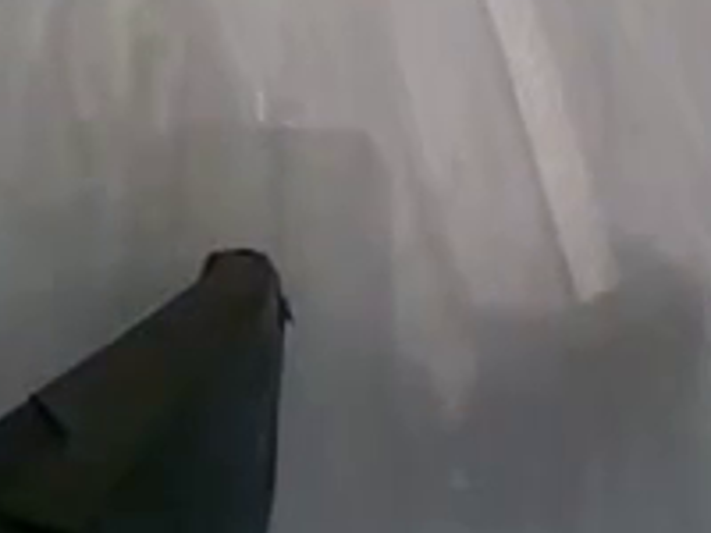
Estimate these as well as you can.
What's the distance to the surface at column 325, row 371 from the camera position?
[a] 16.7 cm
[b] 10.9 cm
b
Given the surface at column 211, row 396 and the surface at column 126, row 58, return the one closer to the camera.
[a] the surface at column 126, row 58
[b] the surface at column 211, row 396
b
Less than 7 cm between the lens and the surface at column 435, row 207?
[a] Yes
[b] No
b
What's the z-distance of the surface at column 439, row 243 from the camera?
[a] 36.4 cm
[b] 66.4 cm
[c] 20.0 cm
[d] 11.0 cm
d
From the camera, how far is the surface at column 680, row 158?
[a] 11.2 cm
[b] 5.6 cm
a
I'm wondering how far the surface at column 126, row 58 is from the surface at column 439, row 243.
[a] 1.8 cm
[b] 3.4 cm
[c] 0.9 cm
b
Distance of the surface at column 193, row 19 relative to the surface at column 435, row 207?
2.9 cm.
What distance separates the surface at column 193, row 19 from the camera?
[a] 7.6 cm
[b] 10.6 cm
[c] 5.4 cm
b
